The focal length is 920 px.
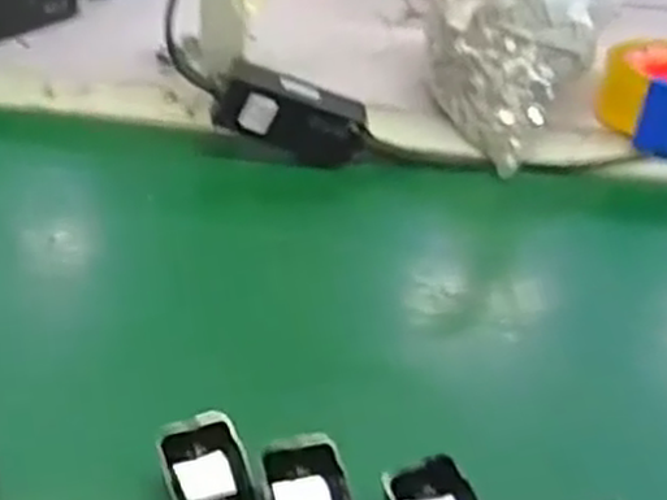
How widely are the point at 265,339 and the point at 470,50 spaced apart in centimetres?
40.5

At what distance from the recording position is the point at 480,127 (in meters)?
0.78

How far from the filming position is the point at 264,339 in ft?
3.34

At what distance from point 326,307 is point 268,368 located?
0.10 m

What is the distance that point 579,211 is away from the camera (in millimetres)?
873

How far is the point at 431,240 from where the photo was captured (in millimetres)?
925

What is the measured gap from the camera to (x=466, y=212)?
897mm

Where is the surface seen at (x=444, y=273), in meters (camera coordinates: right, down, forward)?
(0.101, 0.020, 0.947)

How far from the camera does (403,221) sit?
3.003 ft

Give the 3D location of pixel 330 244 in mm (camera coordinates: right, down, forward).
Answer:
(-6, -6, 952)

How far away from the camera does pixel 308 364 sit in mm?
1019

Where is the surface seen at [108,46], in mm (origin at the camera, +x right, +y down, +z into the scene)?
(-208, -191, 825)

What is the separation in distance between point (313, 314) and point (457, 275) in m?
0.15

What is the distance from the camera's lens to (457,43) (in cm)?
76.8

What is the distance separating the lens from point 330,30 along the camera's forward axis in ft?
2.99

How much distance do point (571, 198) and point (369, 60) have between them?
21.7cm
